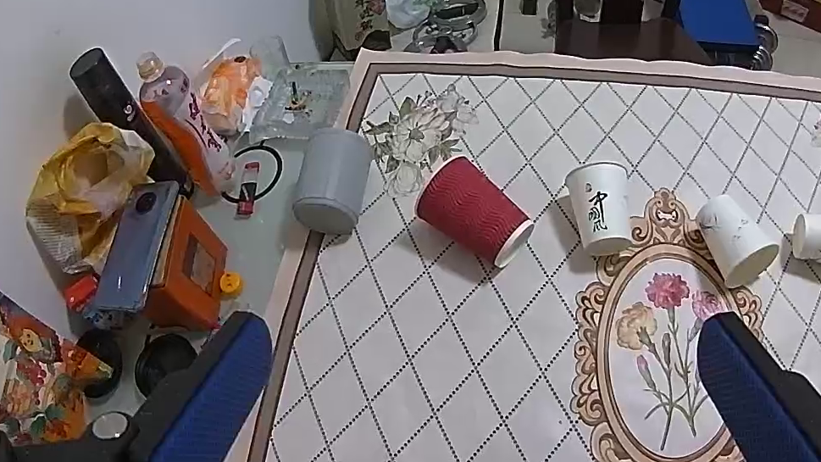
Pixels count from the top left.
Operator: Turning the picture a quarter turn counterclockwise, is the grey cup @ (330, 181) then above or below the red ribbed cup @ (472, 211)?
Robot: below
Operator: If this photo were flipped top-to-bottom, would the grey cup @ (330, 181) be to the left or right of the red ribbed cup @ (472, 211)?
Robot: left
